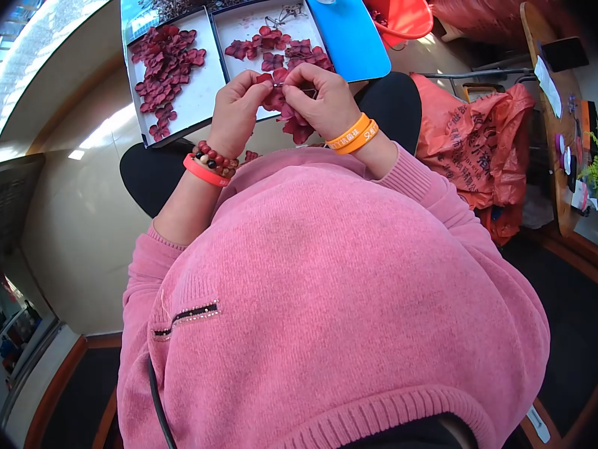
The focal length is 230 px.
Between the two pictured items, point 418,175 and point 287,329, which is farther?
point 418,175

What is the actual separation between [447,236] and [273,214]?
0.441ft

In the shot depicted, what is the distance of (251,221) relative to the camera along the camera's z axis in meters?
0.161

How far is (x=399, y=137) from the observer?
0.429m

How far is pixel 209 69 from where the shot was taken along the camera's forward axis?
1.234 feet

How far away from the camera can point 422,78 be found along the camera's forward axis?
63.6 centimetres

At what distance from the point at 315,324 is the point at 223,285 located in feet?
0.198

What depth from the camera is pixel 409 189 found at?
25.6 centimetres

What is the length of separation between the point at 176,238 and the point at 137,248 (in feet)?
0.215

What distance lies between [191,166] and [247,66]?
0.300 meters

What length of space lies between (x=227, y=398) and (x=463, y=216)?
0.324m

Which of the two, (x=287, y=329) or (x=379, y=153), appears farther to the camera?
(x=379, y=153)

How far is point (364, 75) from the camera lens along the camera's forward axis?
16.60 inches

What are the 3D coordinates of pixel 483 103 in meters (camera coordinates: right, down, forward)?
(0.536, -0.350, 0.428)

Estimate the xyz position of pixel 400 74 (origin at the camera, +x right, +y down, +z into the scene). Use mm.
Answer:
(243, -354, 419)

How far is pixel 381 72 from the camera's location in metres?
0.420

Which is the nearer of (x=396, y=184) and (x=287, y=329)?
(x=287, y=329)

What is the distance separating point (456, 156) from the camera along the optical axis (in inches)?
22.61

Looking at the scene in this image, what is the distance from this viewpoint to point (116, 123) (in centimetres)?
76.8

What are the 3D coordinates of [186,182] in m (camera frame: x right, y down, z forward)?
(-0.134, -0.050, 0.249)

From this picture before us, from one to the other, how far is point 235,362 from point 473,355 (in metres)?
0.150
